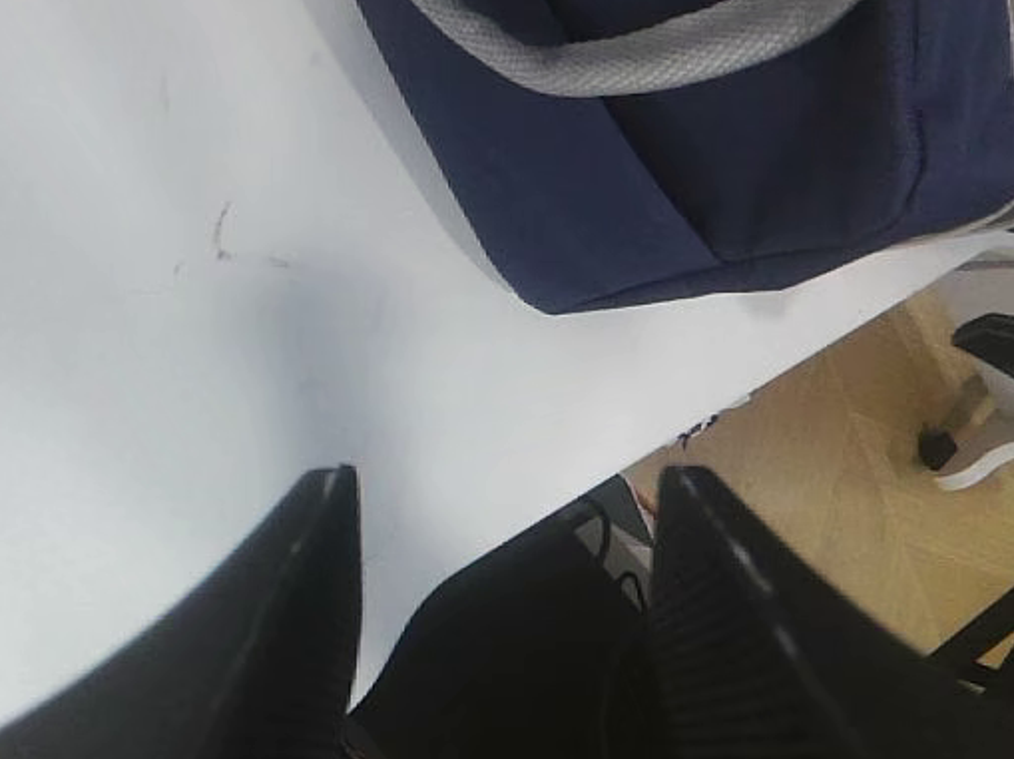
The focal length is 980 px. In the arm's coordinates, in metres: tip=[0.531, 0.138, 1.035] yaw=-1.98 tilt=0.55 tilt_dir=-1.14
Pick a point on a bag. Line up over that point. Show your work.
Bag: pixel (754, 72)
Where the gripper would land: (236, 384)
Offset right in the picture: about 0.098 m
Offset up in the picture: about 0.086 m
Picture right, in the arm's axes = (cos(yaw), sin(yaw)) = (cos(-1.98), sin(-1.98)) = (-0.398, -0.917)
Picture up, in the arm's axes = (-sin(yaw), cos(yaw)) = (0.917, -0.398)
Move = offset right * picture right + offset up * picture up = 0.098 * (-0.398, -0.917) + 0.086 * (0.917, -0.398) = (0.040, -0.124) m
New position = tip + move = (0.531, 0.138) + (0.040, -0.124) = (0.571, 0.014) m
Distance to move = sqrt(0.040^2 + (-0.124)^2) = 0.130 m
Lined up already (within 0.02 m)? 0.130 >= 0.02, so no
